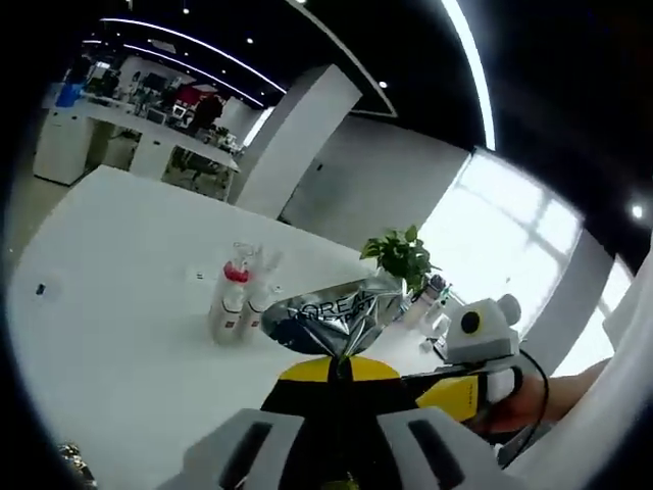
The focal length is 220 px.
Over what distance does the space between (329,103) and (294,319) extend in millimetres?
2926

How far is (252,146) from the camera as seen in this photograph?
245.1 centimetres

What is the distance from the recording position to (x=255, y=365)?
0.320 metres

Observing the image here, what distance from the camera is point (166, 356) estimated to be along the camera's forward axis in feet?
0.712

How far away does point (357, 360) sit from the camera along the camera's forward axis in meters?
0.102

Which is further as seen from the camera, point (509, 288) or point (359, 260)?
point (509, 288)

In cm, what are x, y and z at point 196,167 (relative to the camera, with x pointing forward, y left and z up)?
(251.2, 209.4, 135.7)

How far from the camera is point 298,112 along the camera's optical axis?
2137mm

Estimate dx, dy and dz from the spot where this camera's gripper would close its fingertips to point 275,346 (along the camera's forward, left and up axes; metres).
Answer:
(0.266, 0.117, -0.122)

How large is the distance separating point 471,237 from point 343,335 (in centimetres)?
243.2

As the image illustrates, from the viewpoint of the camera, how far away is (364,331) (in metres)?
0.118

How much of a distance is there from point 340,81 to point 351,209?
182.9cm

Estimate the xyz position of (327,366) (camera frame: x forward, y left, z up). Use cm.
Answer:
(9.7, 0.5, -5.3)

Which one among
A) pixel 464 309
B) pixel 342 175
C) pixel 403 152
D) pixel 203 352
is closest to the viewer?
pixel 464 309

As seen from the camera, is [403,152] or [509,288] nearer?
[509,288]

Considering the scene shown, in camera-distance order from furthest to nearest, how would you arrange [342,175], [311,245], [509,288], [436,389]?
[342,175] > [509,288] > [311,245] > [436,389]

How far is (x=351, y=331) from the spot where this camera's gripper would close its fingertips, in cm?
1.7

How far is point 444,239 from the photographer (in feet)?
7.254

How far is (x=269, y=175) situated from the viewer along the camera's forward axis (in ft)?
8.137

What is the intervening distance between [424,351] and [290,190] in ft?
8.514

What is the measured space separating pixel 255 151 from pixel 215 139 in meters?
0.852

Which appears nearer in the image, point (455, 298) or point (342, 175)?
point (455, 298)

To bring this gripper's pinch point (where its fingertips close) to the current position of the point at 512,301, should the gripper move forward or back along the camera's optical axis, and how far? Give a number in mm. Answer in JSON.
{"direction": "forward", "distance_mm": 42}

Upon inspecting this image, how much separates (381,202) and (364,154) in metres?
0.901

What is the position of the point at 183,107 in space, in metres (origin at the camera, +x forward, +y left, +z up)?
(2.678, 3.095, 3.046)

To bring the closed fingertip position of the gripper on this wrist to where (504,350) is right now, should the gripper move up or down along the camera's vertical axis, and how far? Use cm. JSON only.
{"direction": "down", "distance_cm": 3.4}

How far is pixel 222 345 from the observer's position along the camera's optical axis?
312 millimetres
